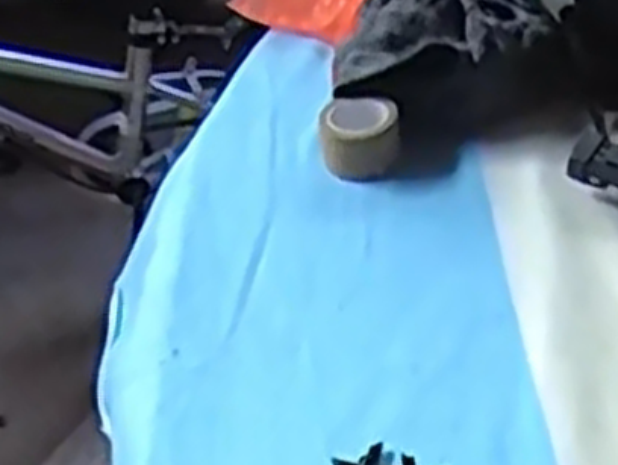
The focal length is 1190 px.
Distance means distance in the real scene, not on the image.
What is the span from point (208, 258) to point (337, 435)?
5.16 inches

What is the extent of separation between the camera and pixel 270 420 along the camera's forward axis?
45.1cm

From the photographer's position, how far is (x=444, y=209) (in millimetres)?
543

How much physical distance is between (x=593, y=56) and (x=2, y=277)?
5.100 feet

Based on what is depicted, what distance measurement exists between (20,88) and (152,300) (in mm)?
1148

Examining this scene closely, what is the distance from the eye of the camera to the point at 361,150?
0.56 m

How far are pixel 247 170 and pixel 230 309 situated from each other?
100 mm

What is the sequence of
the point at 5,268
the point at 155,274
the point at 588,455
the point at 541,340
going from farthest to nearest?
the point at 5,268
the point at 155,274
the point at 541,340
the point at 588,455

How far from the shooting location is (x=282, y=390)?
46.5cm

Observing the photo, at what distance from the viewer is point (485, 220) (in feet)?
1.75

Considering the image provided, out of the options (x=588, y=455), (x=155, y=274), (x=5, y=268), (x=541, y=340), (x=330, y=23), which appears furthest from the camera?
(x=5, y=268)

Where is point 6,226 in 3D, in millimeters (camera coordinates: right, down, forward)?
(-510, -10, 2051)

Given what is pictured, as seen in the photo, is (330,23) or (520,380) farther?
(330,23)

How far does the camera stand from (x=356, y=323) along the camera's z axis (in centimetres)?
49.0

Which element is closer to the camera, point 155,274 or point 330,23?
point 155,274

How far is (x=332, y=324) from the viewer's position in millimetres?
493

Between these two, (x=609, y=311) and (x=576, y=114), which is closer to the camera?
(x=609, y=311)

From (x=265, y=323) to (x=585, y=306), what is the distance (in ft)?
0.43

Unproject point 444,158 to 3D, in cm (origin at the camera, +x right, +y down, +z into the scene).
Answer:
(6.5, -3.5, 56.5)

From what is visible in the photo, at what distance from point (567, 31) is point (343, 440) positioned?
0.776 feet

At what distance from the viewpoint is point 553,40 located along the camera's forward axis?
0.56 metres

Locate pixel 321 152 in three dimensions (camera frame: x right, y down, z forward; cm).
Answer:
(0.6, -3.9, 58.5)

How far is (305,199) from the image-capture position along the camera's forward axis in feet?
1.84
